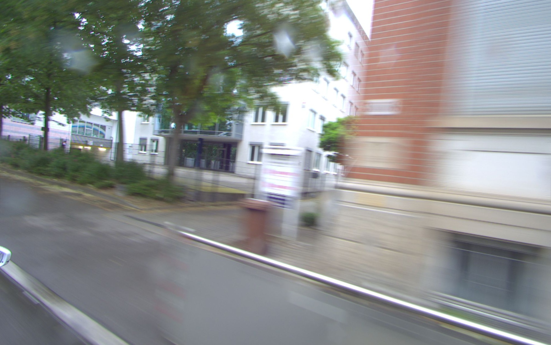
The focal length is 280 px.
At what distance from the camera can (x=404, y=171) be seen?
3.45 metres

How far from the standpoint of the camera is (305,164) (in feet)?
78.6

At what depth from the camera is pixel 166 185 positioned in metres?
8.77

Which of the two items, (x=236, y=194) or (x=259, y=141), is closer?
(x=236, y=194)

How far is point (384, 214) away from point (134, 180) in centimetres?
862

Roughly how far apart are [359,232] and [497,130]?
1.87m

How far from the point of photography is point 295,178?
589 centimetres

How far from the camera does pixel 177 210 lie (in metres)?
8.48

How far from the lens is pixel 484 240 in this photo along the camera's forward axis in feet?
10.6

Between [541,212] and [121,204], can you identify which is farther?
[121,204]

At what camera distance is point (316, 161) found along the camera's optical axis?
85.4ft

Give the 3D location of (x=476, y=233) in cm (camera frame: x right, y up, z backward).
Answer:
(218, -55, -308)

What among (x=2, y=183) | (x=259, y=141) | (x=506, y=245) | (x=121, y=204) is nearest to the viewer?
(x=506, y=245)

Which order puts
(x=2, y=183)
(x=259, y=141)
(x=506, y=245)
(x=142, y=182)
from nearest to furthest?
(x=506, y=245)
(x=142, y=182)
(x=2, y=183)
(x=259, y=141)

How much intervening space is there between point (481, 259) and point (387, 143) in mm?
1649

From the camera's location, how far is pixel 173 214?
7817 mm

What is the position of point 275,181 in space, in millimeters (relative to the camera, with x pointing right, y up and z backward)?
(-18, -34, -6228)

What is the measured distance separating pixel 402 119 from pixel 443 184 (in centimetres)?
89

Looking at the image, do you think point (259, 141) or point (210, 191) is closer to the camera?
point (210, 191)

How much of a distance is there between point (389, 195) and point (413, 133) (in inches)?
31.0

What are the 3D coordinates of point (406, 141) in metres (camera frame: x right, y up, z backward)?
(1.57, 0.45, -3.44)

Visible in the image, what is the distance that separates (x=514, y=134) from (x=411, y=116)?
1.04 meters

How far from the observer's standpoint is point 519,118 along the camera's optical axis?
3.21m
